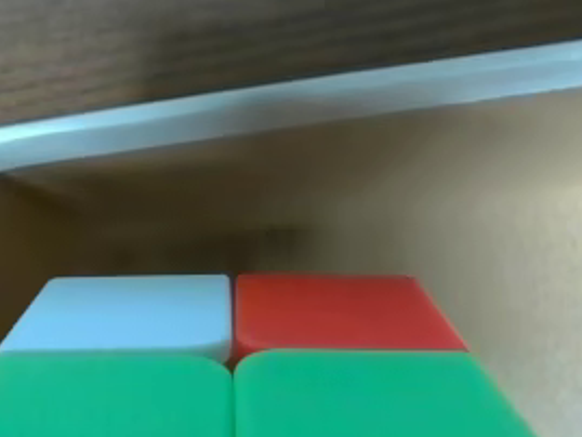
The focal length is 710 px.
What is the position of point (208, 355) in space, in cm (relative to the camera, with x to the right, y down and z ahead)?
(-0.9, 1.5, 8.0)

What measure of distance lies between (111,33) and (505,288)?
0.13 metres

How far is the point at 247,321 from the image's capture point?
0.09 meters

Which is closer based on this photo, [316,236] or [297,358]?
[297,358]

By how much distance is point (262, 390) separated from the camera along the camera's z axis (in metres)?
0.07

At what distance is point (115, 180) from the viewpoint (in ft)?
0.39

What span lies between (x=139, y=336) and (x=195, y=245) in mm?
106

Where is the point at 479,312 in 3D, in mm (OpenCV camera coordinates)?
(47, 24, 185)

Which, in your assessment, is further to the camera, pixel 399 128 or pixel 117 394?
pixel 399 128

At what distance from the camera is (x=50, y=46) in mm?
201

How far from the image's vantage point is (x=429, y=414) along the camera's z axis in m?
0.07

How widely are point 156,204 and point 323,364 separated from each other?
81 mm

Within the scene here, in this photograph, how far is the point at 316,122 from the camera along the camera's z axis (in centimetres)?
9.6

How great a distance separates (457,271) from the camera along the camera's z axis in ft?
0.61

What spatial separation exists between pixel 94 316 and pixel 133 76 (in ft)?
0.42

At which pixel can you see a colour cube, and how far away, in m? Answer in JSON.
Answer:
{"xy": [232, 433], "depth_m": 0.065}

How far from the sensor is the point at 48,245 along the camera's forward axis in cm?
13.6

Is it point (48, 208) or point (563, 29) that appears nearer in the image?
point (48, 208)
